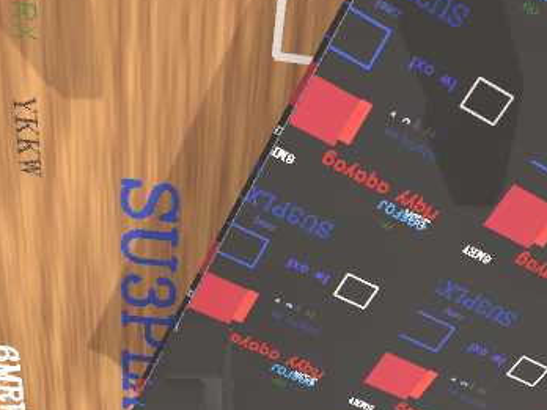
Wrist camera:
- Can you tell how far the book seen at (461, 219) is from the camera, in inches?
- 5.0 inches
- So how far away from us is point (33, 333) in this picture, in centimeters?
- 16.6 centimeters
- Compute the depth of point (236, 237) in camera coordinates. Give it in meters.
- 0.132 meters
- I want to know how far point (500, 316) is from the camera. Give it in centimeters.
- 13.8 centimeters
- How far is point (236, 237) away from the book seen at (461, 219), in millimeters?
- 51 millimeters
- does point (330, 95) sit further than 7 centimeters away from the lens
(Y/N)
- Y
